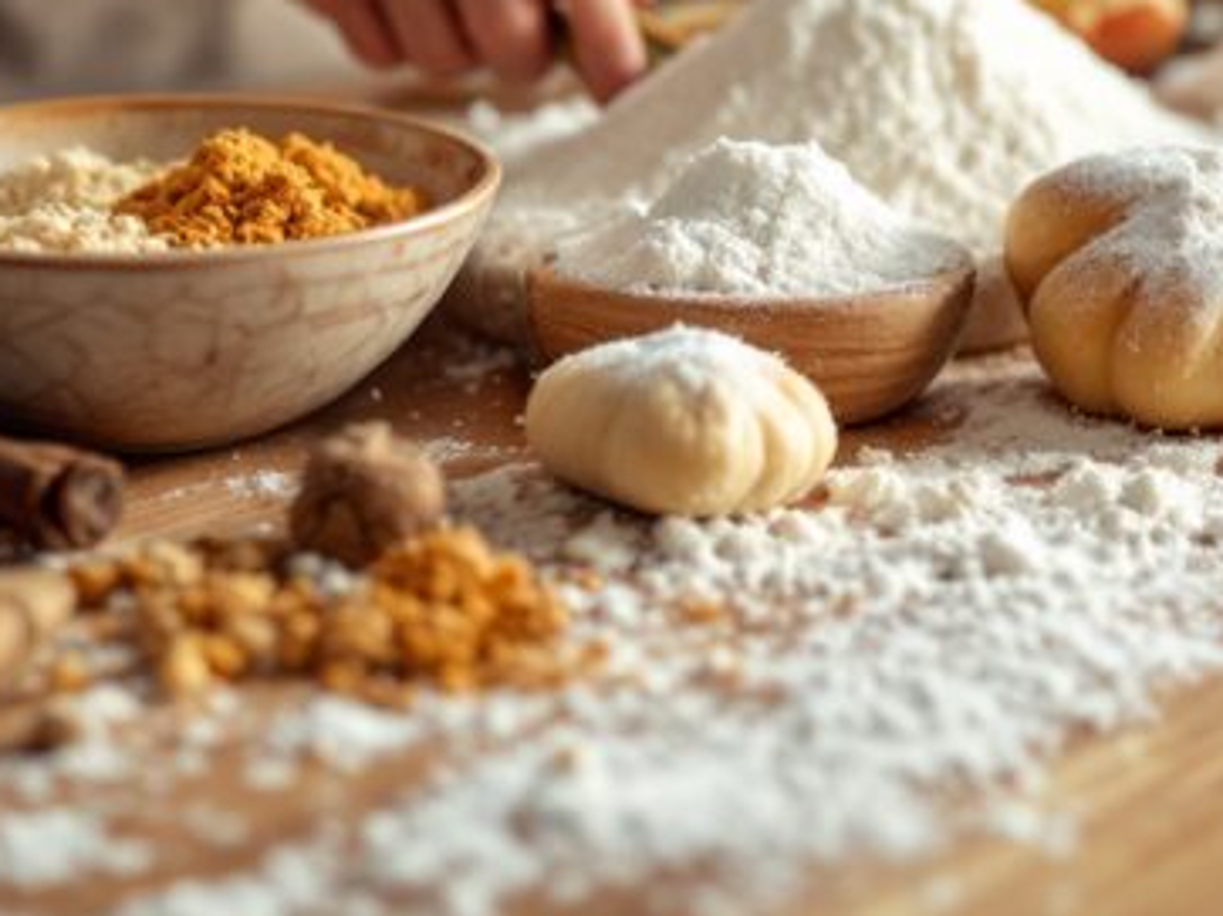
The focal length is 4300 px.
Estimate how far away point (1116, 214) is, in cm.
111.4
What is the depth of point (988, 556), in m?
1.00
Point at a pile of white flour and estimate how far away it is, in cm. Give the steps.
Location: (849, 96)
Endpoints: (505, 184), (1092, 55)
Apparent span = sqrt((1092 - 505)^2 + (184 - 55)^2) = 601 px
Physical span ≈ 17.1 cm
Distance from the camera = focal length * physical span / apparent span = 4300 * 17.1 / 601 = 122.3 cm
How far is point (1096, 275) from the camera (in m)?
1.09
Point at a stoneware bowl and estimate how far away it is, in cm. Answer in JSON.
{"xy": [140, 302], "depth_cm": 101.9}
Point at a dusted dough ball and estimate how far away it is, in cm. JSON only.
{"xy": [1177, 292], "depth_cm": 107.8}
